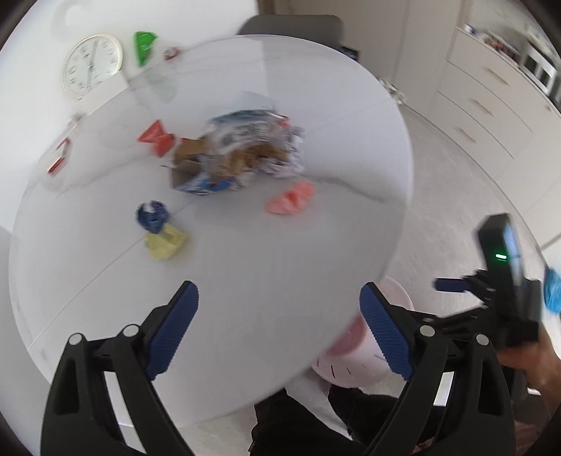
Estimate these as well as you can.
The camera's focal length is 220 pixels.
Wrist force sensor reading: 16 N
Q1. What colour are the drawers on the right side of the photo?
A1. White

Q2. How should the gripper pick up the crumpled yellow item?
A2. Gently, with a light pinch

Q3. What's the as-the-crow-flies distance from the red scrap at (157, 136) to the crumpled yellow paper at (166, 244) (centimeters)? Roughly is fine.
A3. 22 cm.

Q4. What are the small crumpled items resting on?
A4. They are resting on a white table with a rounded edge.

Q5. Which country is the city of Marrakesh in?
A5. Marrakesh is in Morocco.

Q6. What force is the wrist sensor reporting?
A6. The wrist sensor is reporting 16 N.

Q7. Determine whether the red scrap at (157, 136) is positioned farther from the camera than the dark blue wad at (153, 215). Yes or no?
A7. Yes.

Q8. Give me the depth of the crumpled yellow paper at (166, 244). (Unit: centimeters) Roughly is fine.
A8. 23 cm.

